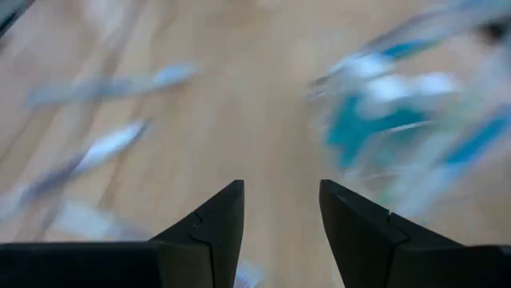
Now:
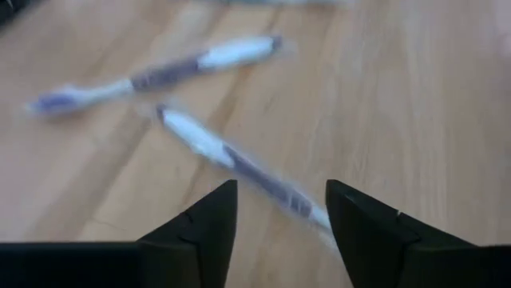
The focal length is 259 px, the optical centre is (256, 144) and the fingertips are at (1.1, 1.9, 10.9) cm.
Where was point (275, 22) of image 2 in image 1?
[141, 108]
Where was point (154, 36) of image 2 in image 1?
[32, 150]
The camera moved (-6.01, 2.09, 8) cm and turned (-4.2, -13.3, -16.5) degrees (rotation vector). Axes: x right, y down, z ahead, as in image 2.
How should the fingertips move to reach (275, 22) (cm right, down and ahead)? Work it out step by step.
Match in image 1: (141, 108)
Lens distortion: small
Corrected for the turn = (141, 108) rotated by (4.2, 13.3, 16.5) degrees = (222, 70)
Disparity in x = 222 − 275 = -53 px
Pixels from centre = 222 − 256 = -34 px
Depth = (focal length × move right − pixels from centre × move ahead) / disparity = (259 × (-6.01) − (-34) × 8) / (-53) = (-1556.59 − (-272)) / (-53) = -1284.59 / (-53) = 24.2 cm
Right of the camera ≈ 1.7 cm
Down from the camera ≈ -11.6 cm
Offset = (right, down, depth) − fingertips = (1.7, -11.6, 24.2) − (1.1, 1.9, 10.9) = (0.6, -13.5, 13.3) cm
Between the fingers? no
